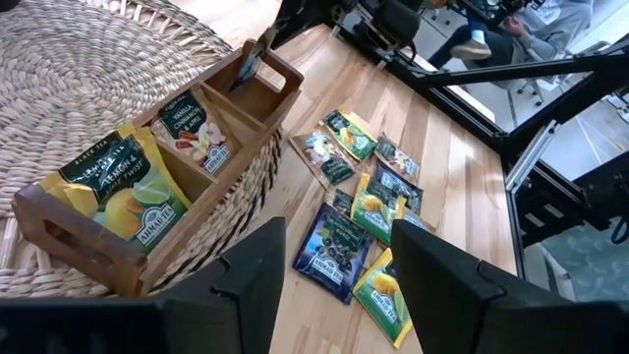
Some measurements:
**Question:** In the wrist camera, up or down from the end effector centerline, how far is the vanilla-apple sachet at 192,128?
**Answer:** Up: 0.7 centimetres

**Question:** Along the gripper's axis, how far is the lemon tea sachet at 124,187 ahead of the jaws?
**Answer:** 8.6 centimetres

**Question:** how far left-right is the lemon tea sachet at 124,187 relative to the hand
**Answer:** Left: 13.0 centimetres

**Question:** How far to the left or right of where the gripper is pointing is the vanilla-apple sachet at 192,128?
**Answer:** Left: 11.1 centimetres

**Question:** What is the remaining forward travel for the fingers to reach the vanilla-apple sachet at 192,128?
**Answer:** 15.9 centimetres

